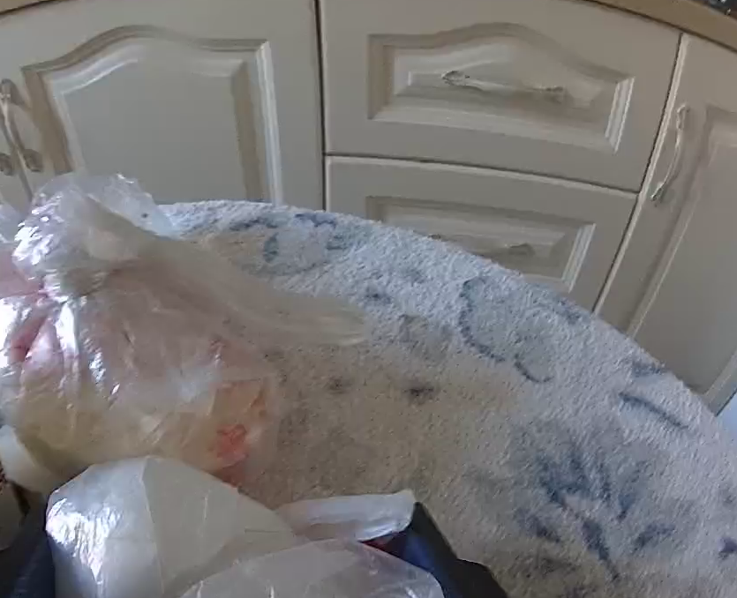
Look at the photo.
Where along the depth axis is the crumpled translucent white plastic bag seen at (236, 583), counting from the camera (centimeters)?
7.4 centimetres
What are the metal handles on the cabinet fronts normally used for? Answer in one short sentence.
They are used for pulling the doors and drawers open.
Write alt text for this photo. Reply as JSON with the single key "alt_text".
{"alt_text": "Plastic bags on a rounded surface covered with a pale, blue-patterned fabric, in front of cream cabinets with metal handles."}
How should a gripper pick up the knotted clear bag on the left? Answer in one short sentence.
Grip it gently by the gathered plastic at the knot and lift slowly so the thin film doesn't tear.
